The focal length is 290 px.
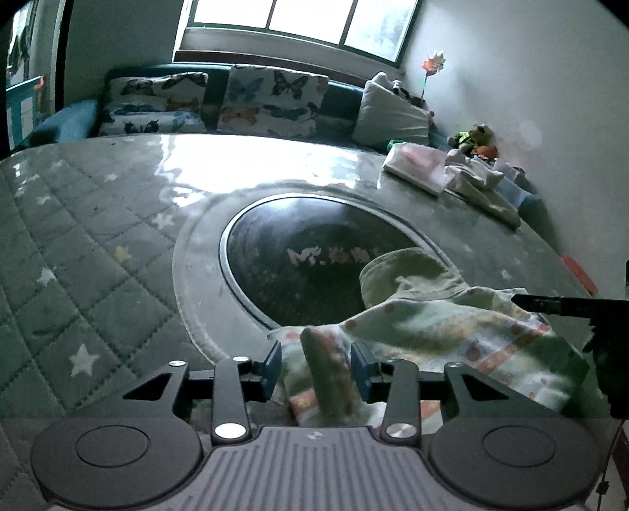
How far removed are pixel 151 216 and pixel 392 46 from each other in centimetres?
309.9

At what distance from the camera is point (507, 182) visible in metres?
1.35

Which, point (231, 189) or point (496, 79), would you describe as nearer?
point (231, 189)

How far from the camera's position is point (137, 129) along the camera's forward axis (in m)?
1.12

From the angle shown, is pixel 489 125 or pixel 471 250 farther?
pixel 489 125

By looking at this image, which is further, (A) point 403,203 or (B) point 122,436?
(A) point 403,203

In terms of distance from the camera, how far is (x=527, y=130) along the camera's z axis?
4.475 ft

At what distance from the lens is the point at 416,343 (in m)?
0.20

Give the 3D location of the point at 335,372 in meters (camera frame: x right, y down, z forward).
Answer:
(0.011, 0.055, 0.161)

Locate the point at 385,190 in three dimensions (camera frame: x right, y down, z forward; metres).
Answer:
(0.110, -0.139, 0.448)

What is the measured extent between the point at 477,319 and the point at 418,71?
112.58 inches

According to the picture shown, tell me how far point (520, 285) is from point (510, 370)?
23.6cm

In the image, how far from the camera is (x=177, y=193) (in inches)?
11.76

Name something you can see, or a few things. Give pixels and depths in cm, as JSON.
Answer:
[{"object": "dark round inset", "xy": [299, 252], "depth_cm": 28.1}, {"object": "quilted star-print tabletop", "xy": [79, 244], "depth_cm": 20.3}, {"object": "pale patterned cotton garment", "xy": [444, 330], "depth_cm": 20.5}]

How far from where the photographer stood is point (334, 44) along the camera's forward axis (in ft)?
6.70

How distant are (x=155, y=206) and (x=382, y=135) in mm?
1834

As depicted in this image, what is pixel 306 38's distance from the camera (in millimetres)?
1944

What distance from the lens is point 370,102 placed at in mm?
1684
